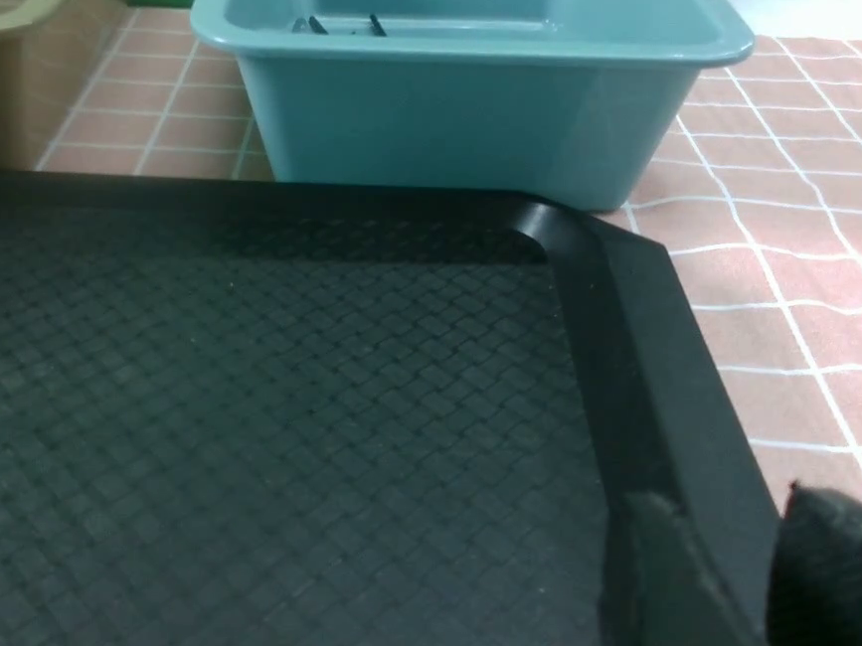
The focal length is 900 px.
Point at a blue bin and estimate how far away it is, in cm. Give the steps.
Position in the image: (516, 88)
Opposite edges: (244, 79), (694, 79)
Size in pixels = 694 − 244 = 450 px
Actual size ≈ 18.3 cm
Depth = focal length × actual size / size in pixels = 900 × 18.3 / 450 = 36.6 cm
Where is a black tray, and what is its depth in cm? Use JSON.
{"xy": [198, 421], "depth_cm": 30.6}
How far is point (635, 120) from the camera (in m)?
0.384
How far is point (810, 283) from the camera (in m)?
0.393
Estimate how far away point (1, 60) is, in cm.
36.9
